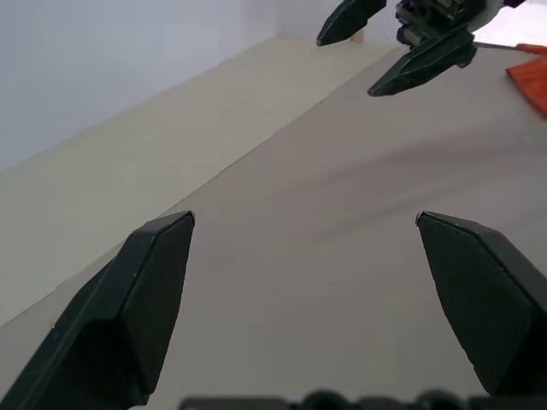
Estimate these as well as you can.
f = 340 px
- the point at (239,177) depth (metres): 0.443
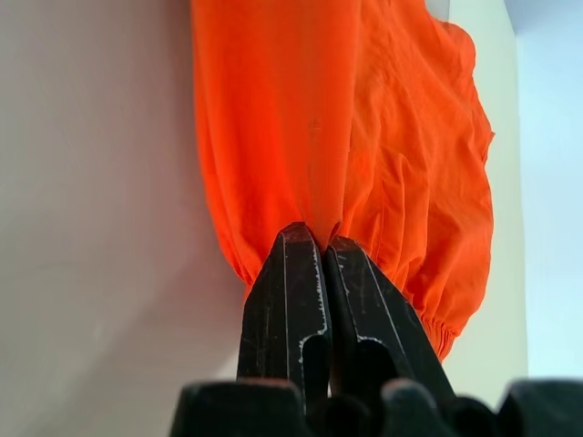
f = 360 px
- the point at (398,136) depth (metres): 0.193
